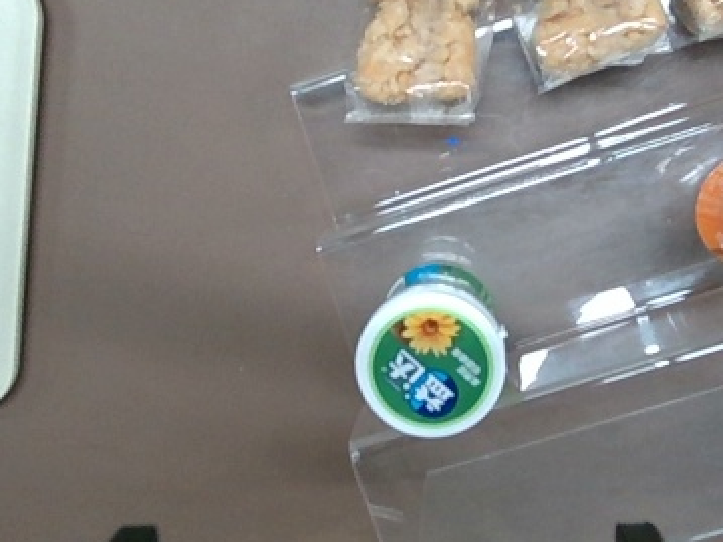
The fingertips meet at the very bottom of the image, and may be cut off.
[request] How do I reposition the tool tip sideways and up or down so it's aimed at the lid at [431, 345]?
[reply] 5 millimetres to the right and 8 millimetres up
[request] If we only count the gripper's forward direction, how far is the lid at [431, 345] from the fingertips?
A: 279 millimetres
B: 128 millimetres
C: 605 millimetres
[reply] B
